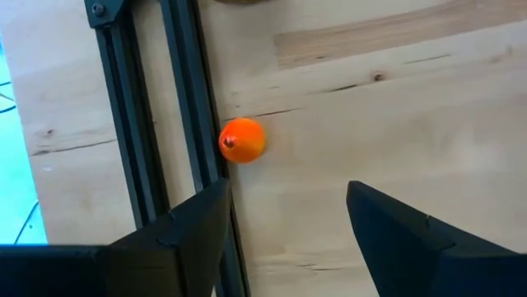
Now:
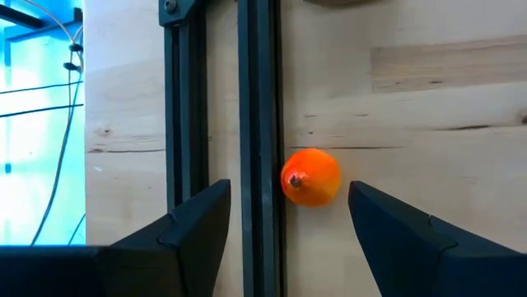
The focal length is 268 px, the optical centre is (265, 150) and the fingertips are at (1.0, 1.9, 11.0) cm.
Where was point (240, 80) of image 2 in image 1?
[174, 70]
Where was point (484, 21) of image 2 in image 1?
[347, 11]
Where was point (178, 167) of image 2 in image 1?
[131, 153]
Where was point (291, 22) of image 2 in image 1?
[208, 18]
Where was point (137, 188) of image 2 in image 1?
[91, 179]
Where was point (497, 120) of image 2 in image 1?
[362, 81]
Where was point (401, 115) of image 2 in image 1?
[300, 84]
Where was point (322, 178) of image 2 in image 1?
[250, 138]
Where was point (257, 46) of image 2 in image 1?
[184, 41]
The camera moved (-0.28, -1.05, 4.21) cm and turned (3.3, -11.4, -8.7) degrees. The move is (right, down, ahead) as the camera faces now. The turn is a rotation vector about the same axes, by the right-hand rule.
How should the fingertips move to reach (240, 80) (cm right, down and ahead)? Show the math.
In image 1: (174, 70)
Lens distortion: small
With the camera's turn undone = (174, 70) rotated by (-3.3, 11.4, 8.7) degrees = (242, 81)
Disparity in x = 242 - 240 = 2 px, too small to triangulate
Depth: about 15.7 cm
Right of the camera = (x - centre x) * depth / focal length = (240 - 265) * 15.7 / 268 = -1.5 cm
Down from the camera = (y - centre y) * depth / focal length = (80 - 150) * 15.7 / 268 = -4.1 cm
Offset = (right, down, depth) - fingertips = (-1.5, -4.1, 15.7) - (1.0, 1.9, 11.0) = (-2.5, -6.0, 4.7) cm
Between the fingers? no
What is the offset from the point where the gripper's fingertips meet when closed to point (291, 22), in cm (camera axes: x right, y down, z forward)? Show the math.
In image 1: (208, 18)
Lens distortion: small, but the point shifts too little to triangulate reliably
Depth: about 16.1 cm
Right of the camera = (x - centre x) * depth / focal length = (291 - 265) * 16.1 / 268 = 1.6 cm
Down from the camera = (y - centre y) * depth / focal length = (22 - 150) * 16.1 / 268 = -7.7 cm
Offset = (right, down, depth) - fingertips = (1.6, -7.7, 16.1) - (1.0, 1.9, 11.0) = (0.6, -9.6, 5.1) cm
Between the fingers? no
